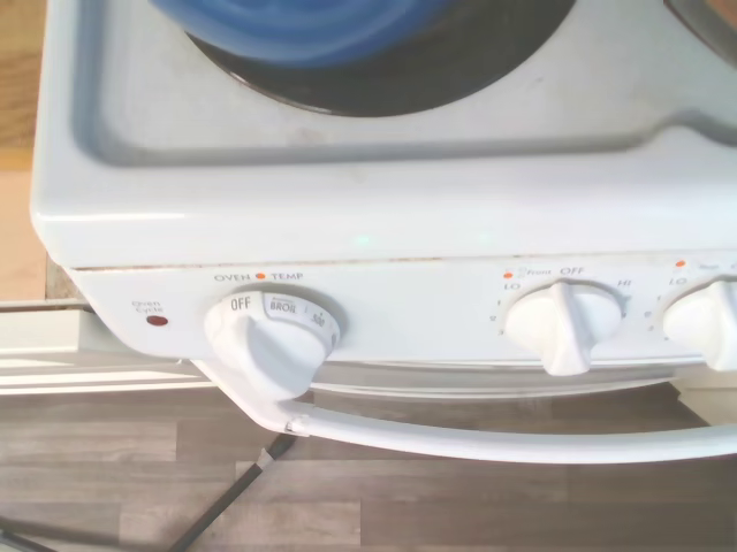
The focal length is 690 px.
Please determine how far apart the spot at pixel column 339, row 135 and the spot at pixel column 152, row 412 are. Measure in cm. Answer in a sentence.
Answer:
Measured in 3D, the distance from the spot at pixel column 339, row 135 to the spot at pixel column 152, row 412 is 104.2cm.
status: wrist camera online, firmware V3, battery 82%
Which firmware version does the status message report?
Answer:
The status message reports firmware V3.
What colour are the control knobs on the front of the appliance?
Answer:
White
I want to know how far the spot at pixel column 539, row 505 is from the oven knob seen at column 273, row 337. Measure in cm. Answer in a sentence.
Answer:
The distance from the spot at pixel column 539, row 505 to the oven knob seen at column 273, row 337 is 97.7cm.
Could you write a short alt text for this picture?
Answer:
A close view from above of a stove's front edge, with control knobs, an oven door handle and a wood-look floor below.
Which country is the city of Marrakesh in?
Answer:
Morocco
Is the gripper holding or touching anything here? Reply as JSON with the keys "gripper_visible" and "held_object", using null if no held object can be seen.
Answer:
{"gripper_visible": false, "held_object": null}
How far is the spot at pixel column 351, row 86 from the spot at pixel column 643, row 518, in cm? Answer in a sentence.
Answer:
Going straight from the spot at pixel column 351, row 86 to the spot at pixel column 643, row 518 covers 108.1cm.
